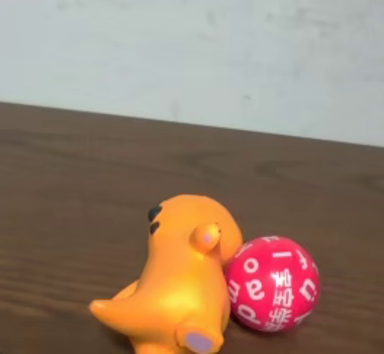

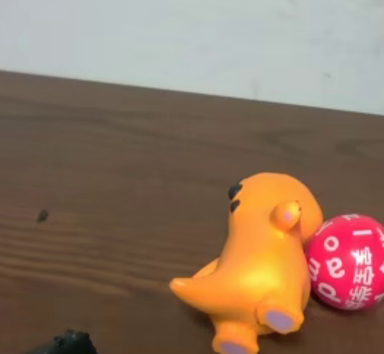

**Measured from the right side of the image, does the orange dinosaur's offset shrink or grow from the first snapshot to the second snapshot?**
shrink

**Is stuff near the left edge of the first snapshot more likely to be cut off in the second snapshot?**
no

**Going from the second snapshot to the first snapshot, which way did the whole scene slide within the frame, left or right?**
left

